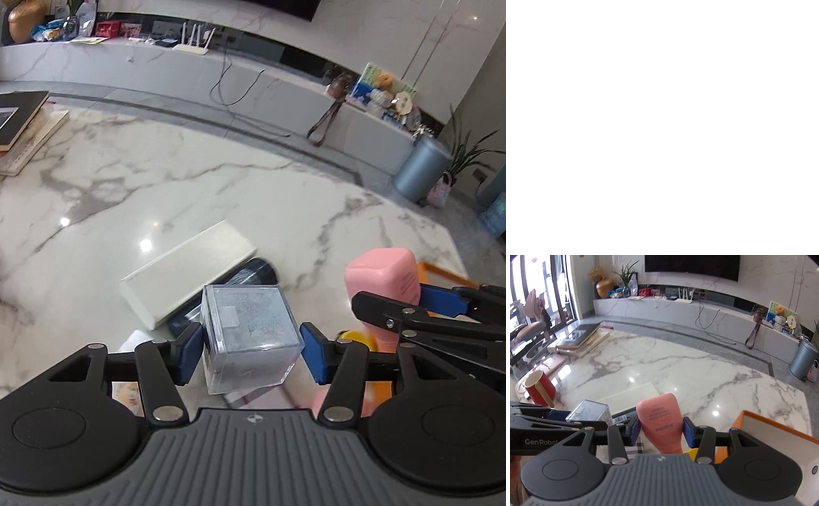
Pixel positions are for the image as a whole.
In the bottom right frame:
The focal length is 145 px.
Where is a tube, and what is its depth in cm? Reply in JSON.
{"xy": [662, 422], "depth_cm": 12.5}
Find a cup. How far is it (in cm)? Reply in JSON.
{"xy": [539, 388], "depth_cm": 28.2}
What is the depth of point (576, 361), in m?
0.503
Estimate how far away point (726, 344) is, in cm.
140.7
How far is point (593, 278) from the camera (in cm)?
171.3
